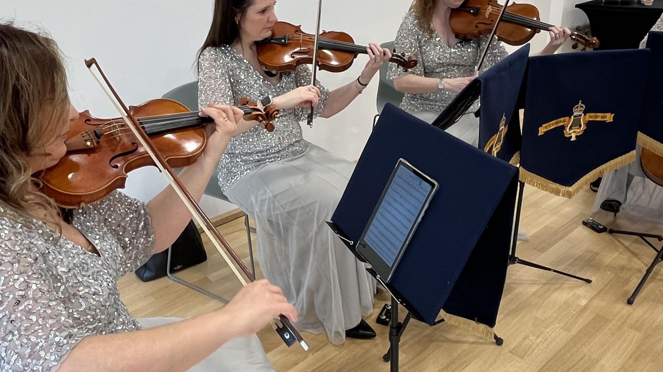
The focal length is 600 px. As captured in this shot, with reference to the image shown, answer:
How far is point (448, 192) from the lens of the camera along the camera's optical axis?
116 cm

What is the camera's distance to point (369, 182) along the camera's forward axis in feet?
4.53

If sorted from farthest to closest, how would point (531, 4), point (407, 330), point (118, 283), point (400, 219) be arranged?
point (531, 4), point (118, 283), point (407, 330), point (400, 219)

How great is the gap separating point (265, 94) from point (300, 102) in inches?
7.0

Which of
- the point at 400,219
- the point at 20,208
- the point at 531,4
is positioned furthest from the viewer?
the point at 531,4

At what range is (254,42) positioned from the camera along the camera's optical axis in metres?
2.07

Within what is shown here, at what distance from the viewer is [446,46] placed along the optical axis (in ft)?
7.84

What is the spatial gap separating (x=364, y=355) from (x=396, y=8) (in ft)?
6.36

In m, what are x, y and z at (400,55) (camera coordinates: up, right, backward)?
(0.51, 0.27, -2.33)

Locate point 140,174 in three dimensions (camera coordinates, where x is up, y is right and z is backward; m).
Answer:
(0.05, -0.75, -2.55)

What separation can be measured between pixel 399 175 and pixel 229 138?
50 centimetres

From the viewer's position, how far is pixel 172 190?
1374 mm

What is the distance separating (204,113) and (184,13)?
1041 mm

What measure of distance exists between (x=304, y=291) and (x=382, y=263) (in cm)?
87

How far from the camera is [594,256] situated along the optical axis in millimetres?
2459

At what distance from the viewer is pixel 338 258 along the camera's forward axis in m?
2.01

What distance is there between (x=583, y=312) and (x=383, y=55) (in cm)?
119

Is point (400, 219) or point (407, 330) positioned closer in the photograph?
point (400, 219)

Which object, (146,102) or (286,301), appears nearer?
(286,301)

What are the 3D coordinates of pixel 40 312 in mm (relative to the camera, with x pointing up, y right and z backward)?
(-178, -403, -908)

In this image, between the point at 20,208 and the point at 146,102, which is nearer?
the point at 20,208

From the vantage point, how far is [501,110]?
1718mm

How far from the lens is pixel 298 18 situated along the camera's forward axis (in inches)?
110
